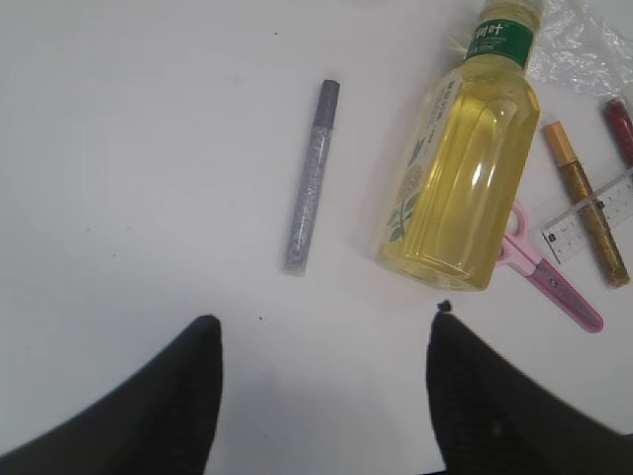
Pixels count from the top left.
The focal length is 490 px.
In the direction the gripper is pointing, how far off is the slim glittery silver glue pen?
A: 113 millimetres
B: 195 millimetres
B: 195 millimetres
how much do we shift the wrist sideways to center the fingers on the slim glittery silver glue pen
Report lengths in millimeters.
7 millimetres left
